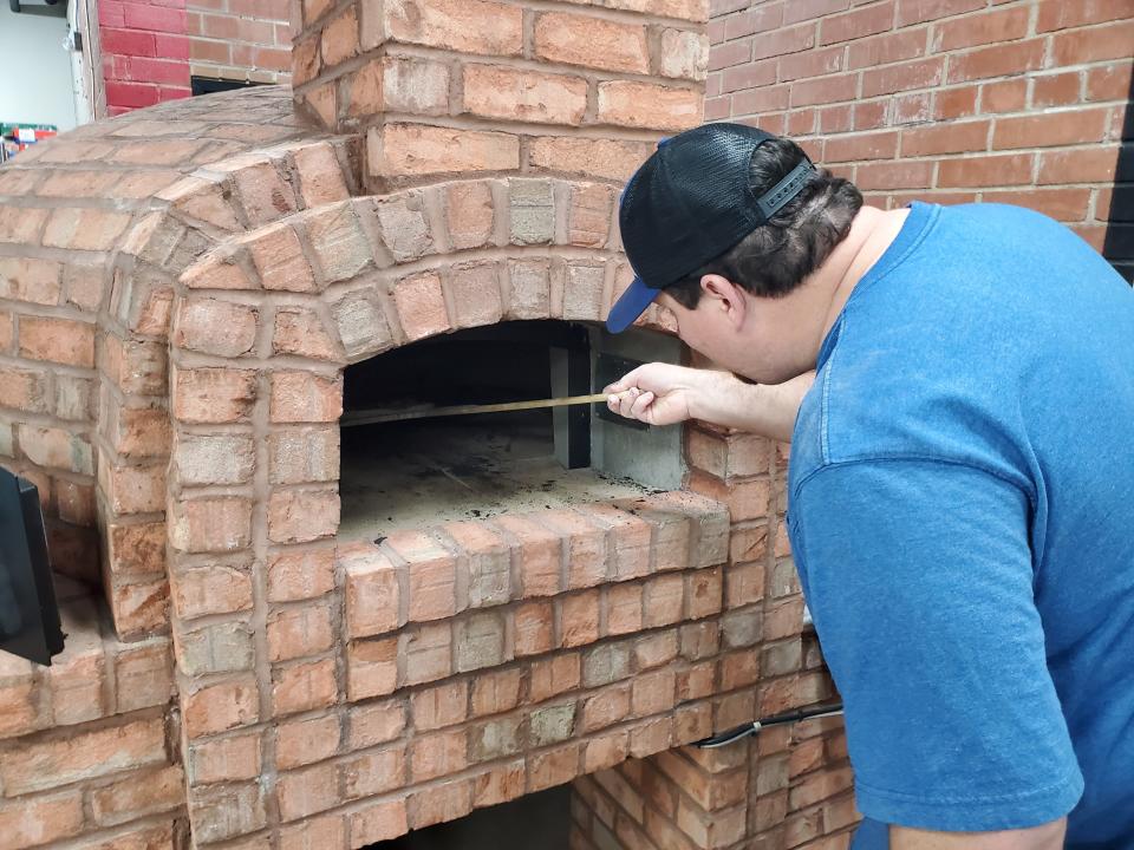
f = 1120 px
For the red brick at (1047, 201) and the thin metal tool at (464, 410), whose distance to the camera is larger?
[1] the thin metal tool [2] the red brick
[2] the red brick
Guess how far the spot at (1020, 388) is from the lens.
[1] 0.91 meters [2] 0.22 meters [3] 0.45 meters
[1] 0.91 meters
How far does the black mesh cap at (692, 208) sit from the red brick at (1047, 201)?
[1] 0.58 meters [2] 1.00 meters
[2] 1.00 meters
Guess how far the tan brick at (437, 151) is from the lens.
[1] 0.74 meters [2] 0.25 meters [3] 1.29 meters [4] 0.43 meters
[3] 1.29 meters
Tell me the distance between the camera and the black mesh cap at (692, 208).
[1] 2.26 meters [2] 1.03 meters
[2] 1.03 meters
